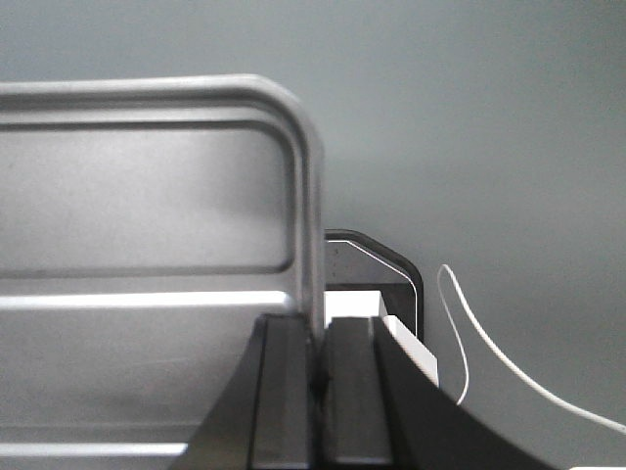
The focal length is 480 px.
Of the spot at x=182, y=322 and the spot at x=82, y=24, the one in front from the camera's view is the spot at x=182, y=322.
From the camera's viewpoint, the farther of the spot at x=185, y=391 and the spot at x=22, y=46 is the spot at x=22, y=46.
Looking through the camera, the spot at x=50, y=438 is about 5.6 inches away.
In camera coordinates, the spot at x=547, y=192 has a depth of 35.5 inches.
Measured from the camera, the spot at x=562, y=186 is 35.6 inches away.
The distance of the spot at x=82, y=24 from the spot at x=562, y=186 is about 39.8 inches.
